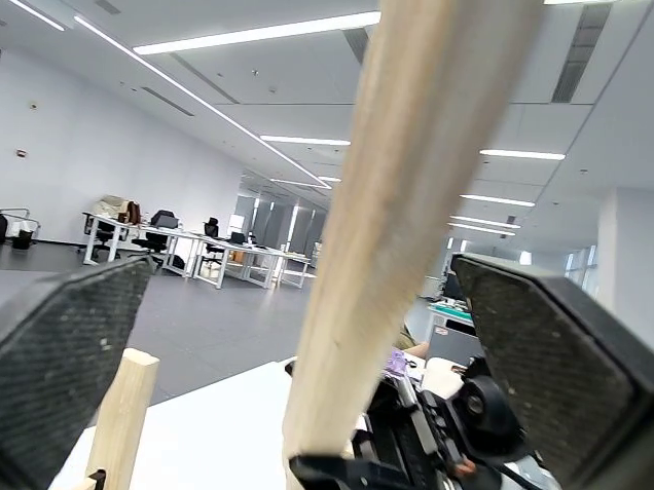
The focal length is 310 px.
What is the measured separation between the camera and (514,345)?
75mm

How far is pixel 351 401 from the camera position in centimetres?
12.0

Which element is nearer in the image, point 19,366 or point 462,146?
point 19,366

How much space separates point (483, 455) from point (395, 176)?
218 millimetres

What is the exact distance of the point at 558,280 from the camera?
0.069 meters

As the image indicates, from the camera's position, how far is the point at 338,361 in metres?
0.110

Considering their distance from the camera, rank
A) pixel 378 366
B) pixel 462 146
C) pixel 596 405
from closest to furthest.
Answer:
pixel 596 405, pixel 462 146, pixel 378 366

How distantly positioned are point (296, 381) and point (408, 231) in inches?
3.33

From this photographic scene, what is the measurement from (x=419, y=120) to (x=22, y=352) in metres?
0.100

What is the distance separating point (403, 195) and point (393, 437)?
7.89 inches

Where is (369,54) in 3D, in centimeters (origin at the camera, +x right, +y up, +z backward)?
(1.3, 5.8, -9.7)

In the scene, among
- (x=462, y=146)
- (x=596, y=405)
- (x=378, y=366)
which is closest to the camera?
(x=596, y=405)

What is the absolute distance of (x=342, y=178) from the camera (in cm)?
10.3

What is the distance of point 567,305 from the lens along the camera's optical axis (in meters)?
0.063

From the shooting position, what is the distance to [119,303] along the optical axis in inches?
3.28

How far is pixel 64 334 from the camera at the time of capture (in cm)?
6.7

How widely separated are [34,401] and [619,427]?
0.369ft

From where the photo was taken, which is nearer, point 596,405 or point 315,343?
point 596,405

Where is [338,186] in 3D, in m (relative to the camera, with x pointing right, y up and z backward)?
(0.004, 0.020, -0.106)

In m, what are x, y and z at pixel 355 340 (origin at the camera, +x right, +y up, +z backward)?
(0.010, -0.033, -0.104)

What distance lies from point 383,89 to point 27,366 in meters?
0.103

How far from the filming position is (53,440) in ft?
0.220

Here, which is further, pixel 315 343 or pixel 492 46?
pixel 315 343
